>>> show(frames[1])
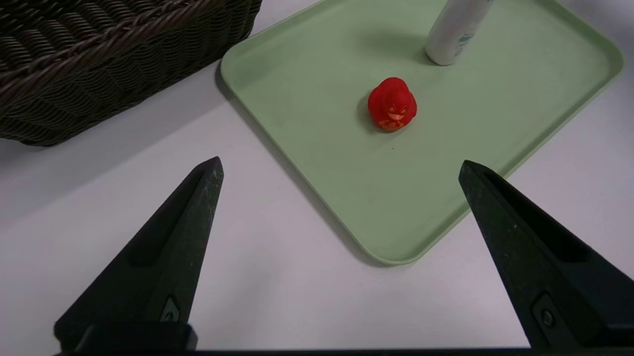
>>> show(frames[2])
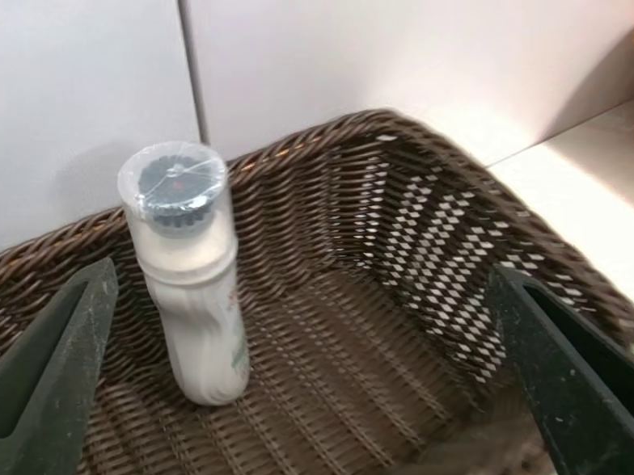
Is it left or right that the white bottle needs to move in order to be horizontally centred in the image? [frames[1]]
left

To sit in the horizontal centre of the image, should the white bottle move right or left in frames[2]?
right

